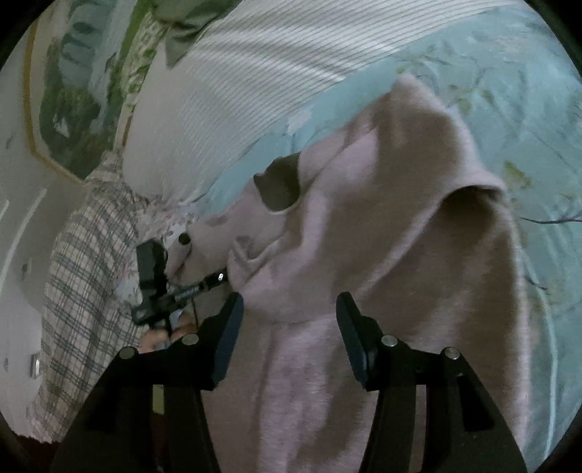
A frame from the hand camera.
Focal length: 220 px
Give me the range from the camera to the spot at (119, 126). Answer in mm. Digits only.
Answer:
620
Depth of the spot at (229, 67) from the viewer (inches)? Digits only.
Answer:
12.6
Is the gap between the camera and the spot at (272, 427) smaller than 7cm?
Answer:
no
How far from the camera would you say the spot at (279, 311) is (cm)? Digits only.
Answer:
23.2
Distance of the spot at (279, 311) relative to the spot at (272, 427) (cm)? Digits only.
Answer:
12.7
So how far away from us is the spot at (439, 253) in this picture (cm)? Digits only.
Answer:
13.0
